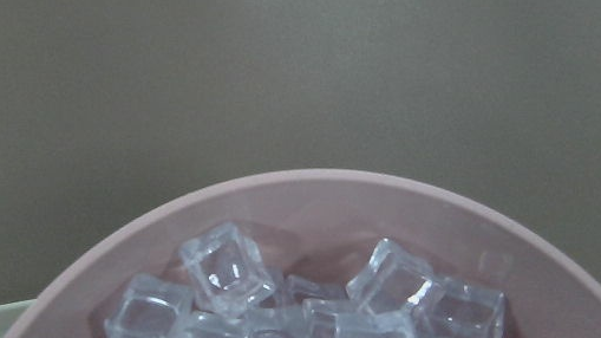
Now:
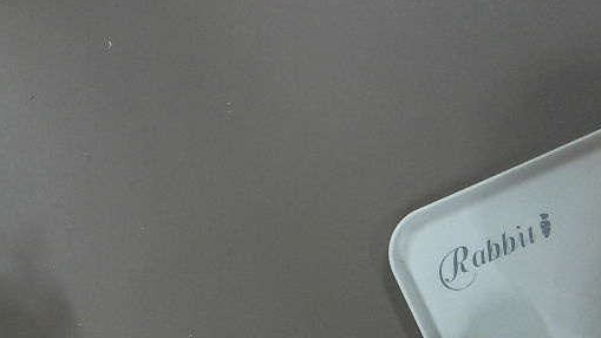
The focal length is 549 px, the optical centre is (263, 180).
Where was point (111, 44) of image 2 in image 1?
out of view
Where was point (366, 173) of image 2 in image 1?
out of view
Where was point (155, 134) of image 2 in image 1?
out of view
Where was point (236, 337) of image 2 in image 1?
out of view
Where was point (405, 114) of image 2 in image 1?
out of view
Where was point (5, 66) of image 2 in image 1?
out of view
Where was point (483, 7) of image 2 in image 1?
[45, 62]
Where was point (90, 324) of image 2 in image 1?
out of view
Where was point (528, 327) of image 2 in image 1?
out of view
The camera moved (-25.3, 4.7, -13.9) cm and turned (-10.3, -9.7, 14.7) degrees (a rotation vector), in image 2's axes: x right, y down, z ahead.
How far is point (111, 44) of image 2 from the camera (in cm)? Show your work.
Match in image 1: out of view, so can't triangulate
Estimated depth ~ 47.3 cm
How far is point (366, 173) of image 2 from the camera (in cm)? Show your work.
Match in image 1: out of view, so can't triangulate
Estimated depth ~ 41.5 cm
